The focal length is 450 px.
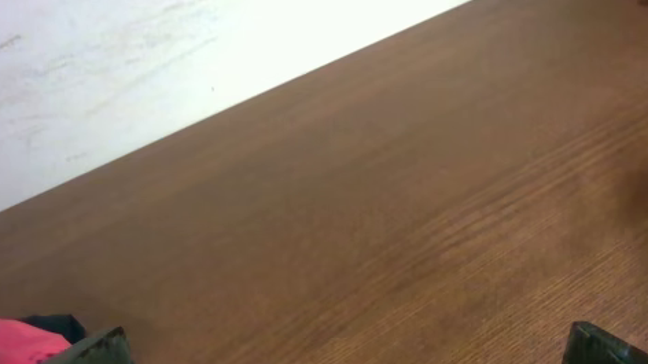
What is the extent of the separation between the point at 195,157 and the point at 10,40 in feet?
0.738

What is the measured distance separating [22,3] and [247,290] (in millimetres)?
402

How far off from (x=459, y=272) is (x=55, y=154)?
0.509 metres

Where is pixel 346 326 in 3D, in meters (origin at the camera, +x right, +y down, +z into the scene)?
(0.015, 0.096, 0.294)

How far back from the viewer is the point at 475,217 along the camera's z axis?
339 mm

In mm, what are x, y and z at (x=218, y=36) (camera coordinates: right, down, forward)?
(-135, -189, 590)

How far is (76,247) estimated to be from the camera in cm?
45.7

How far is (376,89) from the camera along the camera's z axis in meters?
0.557

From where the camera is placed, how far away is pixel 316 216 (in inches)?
15.49

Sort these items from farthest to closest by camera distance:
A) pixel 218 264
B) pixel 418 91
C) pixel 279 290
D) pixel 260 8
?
pixel 260 8 → pixel 418 91 → pixel 218 264 → pixel 279 290

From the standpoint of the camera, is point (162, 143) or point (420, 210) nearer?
point (420, 210)

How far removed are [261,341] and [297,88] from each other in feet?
1.311

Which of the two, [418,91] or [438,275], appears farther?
[418,91]

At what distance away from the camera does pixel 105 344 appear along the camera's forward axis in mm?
88

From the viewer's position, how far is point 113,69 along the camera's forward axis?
55.4cm

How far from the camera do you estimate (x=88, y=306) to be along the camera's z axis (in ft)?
1.250

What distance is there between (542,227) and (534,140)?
0.372 ft

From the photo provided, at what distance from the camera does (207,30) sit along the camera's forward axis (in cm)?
58.1

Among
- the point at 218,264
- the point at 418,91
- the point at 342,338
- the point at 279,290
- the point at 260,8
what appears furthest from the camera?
the point at 260,8

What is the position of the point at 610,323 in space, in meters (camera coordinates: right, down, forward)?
(0.165, 0.082, 0.244)

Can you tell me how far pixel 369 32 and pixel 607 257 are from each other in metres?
0.504

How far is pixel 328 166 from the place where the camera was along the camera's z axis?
450 mm

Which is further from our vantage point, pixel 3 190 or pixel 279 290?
pixel 3 190
